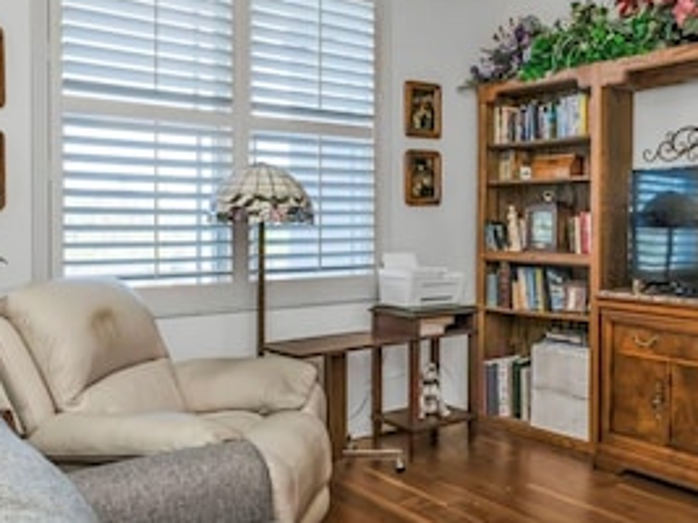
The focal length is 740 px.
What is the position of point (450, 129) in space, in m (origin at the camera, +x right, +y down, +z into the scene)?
(0.63, -0.80, 4.39)

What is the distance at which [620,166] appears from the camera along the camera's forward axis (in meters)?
3.76

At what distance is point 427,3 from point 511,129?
88cm

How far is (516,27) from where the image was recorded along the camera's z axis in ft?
13.5

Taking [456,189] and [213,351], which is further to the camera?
[456,189]

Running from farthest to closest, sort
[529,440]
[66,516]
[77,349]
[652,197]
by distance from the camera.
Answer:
1. [529,440]
2. [652,197]
3. [77,349]
4. [66,516]

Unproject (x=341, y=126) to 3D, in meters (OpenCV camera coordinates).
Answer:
(-0.02, -0.73, 3.99)

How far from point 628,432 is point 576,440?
415mm

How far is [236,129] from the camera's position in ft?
12.1

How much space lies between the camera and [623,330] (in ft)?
11.3

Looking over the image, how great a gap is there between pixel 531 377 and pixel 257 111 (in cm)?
203

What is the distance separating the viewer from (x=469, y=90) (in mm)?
4413

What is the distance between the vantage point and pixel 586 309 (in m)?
3.78

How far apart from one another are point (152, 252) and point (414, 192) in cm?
152

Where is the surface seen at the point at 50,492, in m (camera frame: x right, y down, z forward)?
(-0.38, 0.30, 1.04)

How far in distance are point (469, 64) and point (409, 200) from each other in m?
0.97

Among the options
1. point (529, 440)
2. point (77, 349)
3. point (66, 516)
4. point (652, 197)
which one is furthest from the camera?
point (529, 440)

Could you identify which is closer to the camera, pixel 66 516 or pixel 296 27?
pixel 66 516

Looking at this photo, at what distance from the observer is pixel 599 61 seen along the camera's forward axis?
3.59 m

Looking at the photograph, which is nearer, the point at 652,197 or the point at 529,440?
the point at 652,197

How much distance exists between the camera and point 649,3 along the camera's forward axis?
3.33 meters

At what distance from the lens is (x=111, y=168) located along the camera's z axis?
3.35m

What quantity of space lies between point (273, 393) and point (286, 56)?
177 cm
